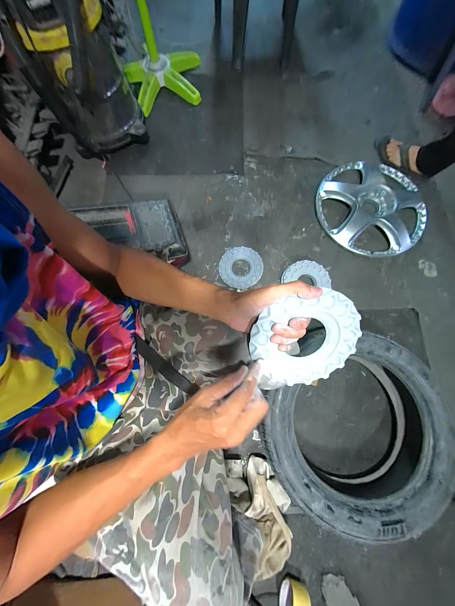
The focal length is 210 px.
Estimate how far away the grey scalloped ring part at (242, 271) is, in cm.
82.4
